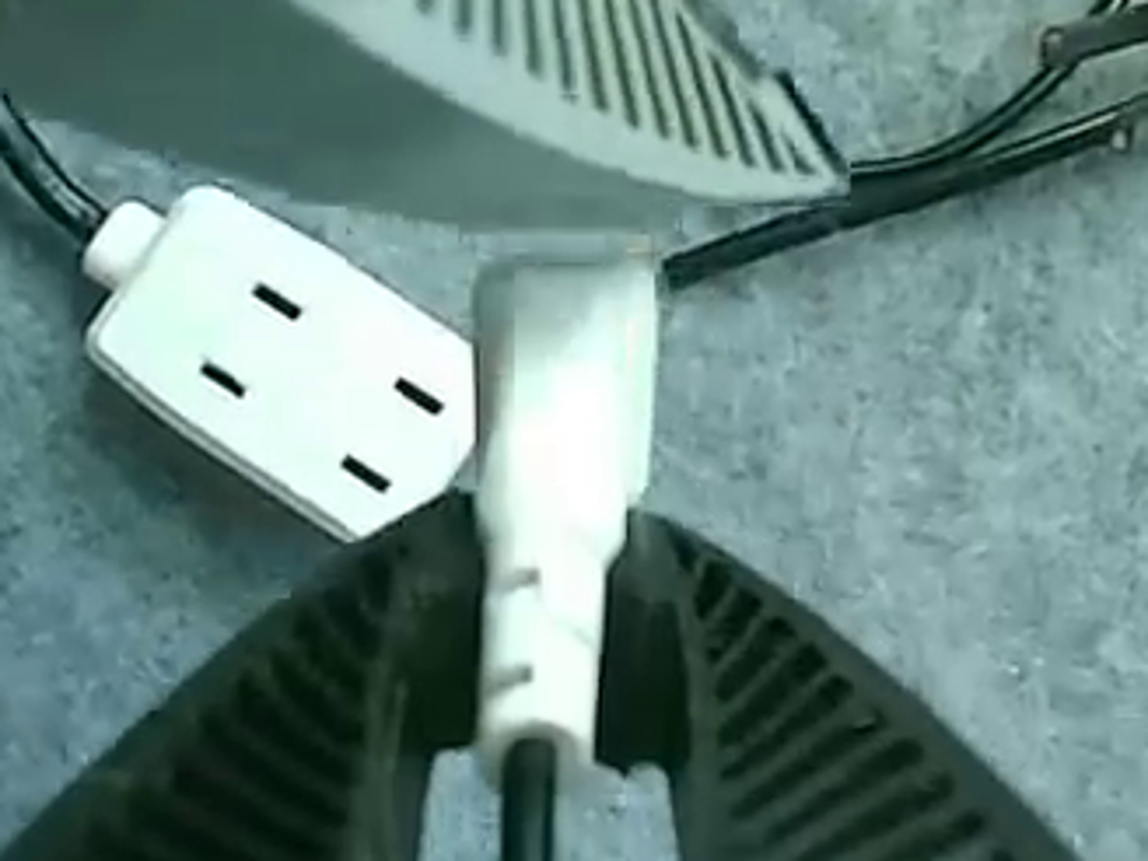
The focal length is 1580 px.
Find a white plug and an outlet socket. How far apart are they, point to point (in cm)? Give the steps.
White plug: at (554, 442), depth ~ 12.3 cm
Outlet socket: at (274, 348), depth ~ 20.1 cm
Gap across the image ~ 4.1 cm
Depth gap = 20.1 - 12.3 = 7.8 cm
Straight-line distance = sqrt(gap across the image**2 + depth gap**2) = sqrt(4.1**2 + 7.8**2) = 8.8 cm
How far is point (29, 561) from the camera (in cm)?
21.6
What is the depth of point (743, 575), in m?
0.12
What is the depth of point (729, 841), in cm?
9.2
